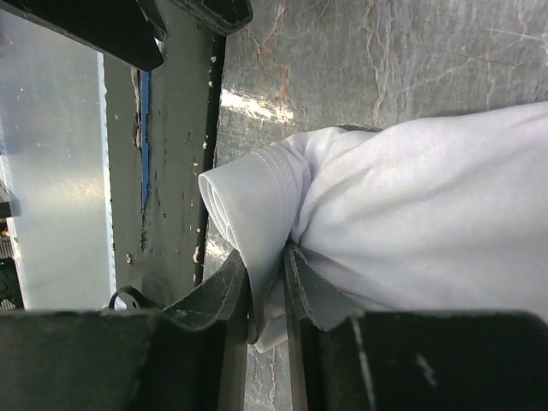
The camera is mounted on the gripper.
Question: Between the spot at pixel (x=430, y=110) and the underwear @ (x=412, y=205), how far is it? Measure in cm. Answer in JSON.
Answer: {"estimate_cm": 3.0}

Question: Is the spot at pixel (x=446, y=74) nearer the camera than the spot at pixel (x=121, y=284) is? Answer in JSON.
Answer: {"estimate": true}

Question: checking depth order, the spot at pixel (x=100, y=339) or the underwear @ (x=412, y=205) nearer the camera? Answer in JSON.
Answer: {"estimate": "spot at pixel (x=100, y=339)"}

Question: Tell me the distance from the viewpoint to the spot at pixel (x=430, y=110). Measure in cm. Answer in JSON.
Answer: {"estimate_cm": 10.4}

Question: distance from the spot at pixel (x=100, y=339) to the spot at pixel (x=446, y=74)? Measure in cm. Answer in JSON.
Answer: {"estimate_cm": 10.9}

Question: Which is nearer in depth, the spot at pixel (x=531, y=71) or the spot at pixel (x=324, y=56)? Answer in JSON.
Answer: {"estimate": "spot at pixel (x=531, y=71)"}

